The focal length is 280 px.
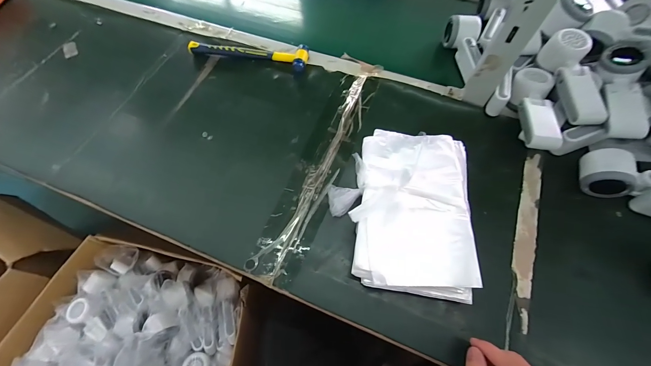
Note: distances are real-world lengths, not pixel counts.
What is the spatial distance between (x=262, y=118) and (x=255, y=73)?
0.112 metres

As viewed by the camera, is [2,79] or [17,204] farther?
[17,204]

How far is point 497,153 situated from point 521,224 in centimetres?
12.5

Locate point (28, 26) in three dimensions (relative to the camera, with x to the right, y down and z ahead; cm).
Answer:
(-68.3, -36.0, 63.8)

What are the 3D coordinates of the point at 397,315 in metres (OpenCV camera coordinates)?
(0.091, 0.168, 0.353)

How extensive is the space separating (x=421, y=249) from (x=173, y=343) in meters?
0.627

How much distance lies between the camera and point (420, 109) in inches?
18.85

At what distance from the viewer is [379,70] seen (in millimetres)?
548

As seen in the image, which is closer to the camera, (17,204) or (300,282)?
(300,282)

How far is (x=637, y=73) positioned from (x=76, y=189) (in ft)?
2.927

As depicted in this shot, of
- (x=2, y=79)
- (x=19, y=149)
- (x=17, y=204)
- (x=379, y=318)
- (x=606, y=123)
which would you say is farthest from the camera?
(x=17, y=204)

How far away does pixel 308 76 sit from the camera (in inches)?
21.52

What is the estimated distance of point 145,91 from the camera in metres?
0.545

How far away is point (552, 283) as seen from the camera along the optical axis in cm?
46.1

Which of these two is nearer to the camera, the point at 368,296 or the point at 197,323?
the point at 368,296

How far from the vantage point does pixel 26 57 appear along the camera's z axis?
585 mm

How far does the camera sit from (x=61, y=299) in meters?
0.710

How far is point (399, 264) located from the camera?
0.345 m

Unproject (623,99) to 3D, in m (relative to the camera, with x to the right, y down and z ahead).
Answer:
(0.433, -0.122, 0.403)

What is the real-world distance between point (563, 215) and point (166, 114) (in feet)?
2.267

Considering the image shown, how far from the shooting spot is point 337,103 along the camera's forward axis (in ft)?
1.674

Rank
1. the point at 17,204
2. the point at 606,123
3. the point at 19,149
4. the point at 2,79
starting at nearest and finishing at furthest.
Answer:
the point at 606,123 → the point at 19,149 → the point at 2,79 → the point at 17,204

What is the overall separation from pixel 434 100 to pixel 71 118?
26.54 inches
